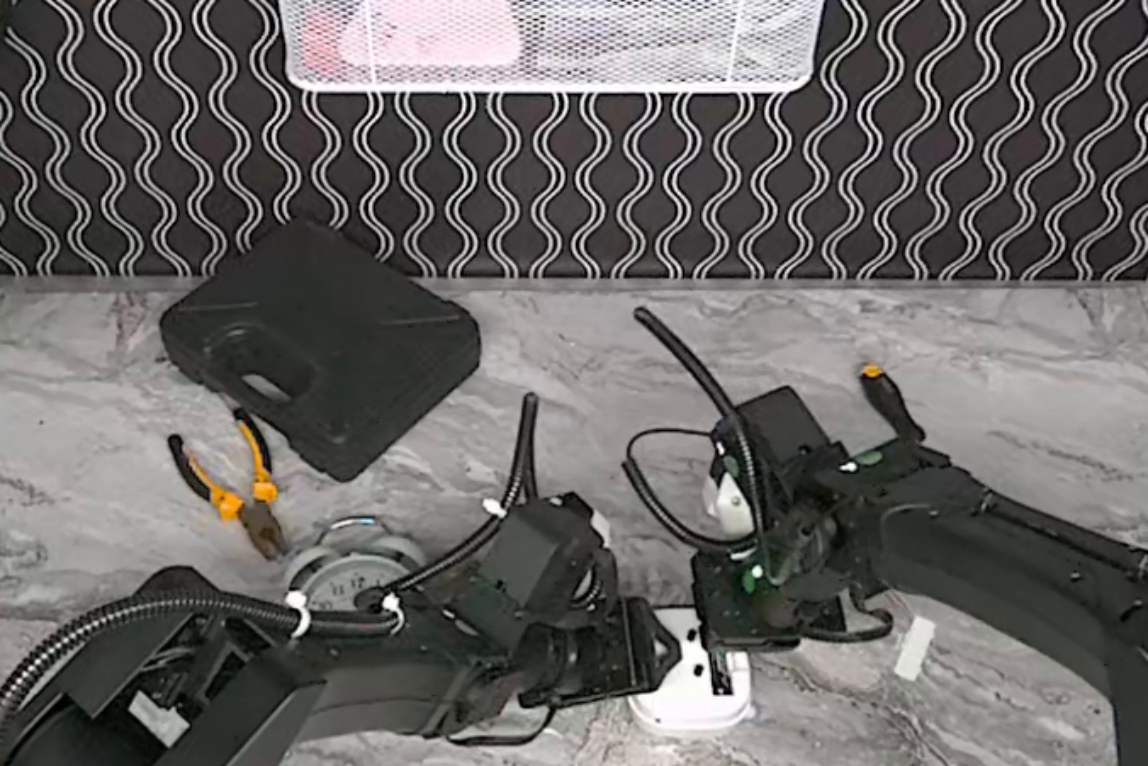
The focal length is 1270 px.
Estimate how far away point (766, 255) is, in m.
1.251
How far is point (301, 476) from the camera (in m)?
1.087
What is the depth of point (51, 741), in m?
0.526
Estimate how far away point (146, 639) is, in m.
0.542
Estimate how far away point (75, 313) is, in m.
1.213
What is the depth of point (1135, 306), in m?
1.228
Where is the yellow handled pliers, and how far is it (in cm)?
(257, 515), 105.5 cm
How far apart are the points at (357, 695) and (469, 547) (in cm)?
19.1
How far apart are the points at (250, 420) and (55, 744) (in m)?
0.609
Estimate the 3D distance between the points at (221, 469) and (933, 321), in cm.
67.7
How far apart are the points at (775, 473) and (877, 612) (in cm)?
11.6
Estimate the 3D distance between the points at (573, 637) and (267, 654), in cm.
33.9
